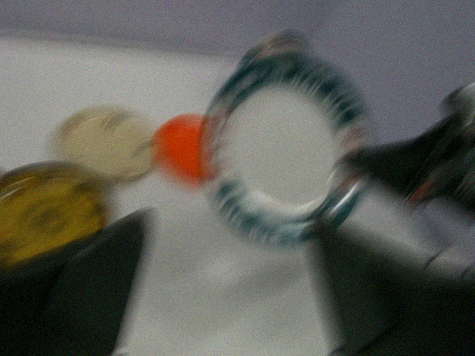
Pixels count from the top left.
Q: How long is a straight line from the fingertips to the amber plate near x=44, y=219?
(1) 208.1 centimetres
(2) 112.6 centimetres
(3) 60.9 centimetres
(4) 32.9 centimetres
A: 4
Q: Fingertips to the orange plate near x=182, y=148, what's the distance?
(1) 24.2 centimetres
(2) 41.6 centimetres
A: 2
